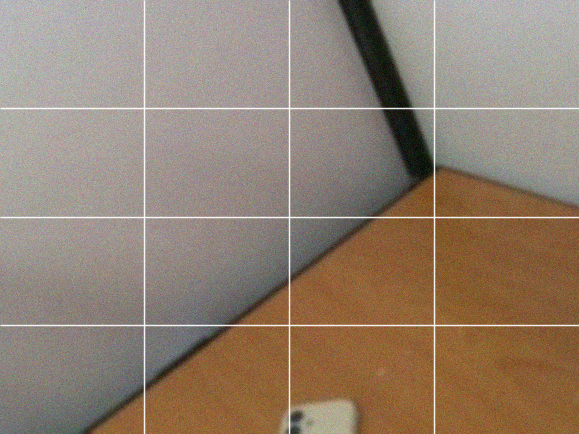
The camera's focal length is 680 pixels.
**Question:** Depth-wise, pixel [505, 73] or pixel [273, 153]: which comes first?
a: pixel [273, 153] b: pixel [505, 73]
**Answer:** b

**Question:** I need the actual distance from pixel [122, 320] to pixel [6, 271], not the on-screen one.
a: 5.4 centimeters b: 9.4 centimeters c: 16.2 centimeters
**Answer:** c

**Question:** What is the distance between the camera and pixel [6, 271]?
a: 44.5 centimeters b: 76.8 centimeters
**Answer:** b

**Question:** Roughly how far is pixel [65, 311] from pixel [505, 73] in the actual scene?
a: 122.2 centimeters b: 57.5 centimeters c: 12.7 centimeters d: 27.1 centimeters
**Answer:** b

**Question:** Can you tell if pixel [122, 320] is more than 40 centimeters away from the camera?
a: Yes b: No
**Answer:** a

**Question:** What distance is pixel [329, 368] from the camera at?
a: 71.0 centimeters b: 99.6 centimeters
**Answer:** a

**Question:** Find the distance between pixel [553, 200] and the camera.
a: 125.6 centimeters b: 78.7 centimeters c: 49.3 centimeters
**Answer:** b

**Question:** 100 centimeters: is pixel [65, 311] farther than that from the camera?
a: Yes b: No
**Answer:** b

